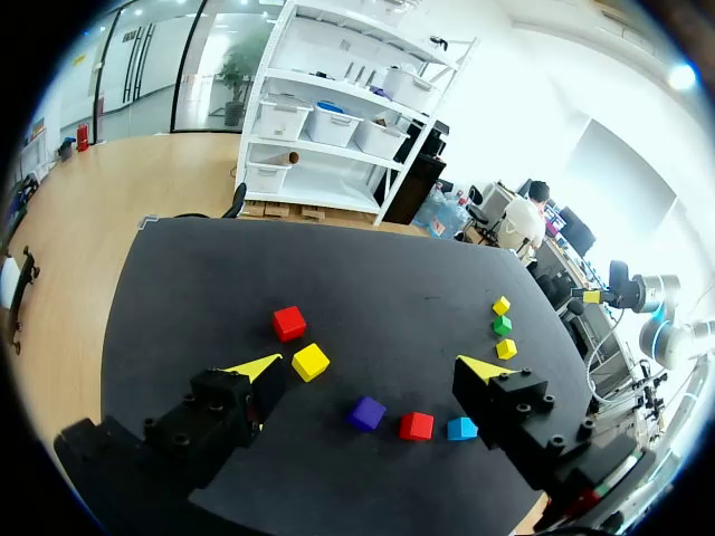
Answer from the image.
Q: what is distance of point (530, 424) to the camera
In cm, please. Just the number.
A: 5
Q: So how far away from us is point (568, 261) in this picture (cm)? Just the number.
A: 184
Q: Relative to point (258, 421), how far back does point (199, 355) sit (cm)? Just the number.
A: 13
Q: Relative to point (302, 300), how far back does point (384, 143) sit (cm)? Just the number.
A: 108
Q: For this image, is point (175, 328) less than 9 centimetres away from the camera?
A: No.
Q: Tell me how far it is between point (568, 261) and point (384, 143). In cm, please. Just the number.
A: 220
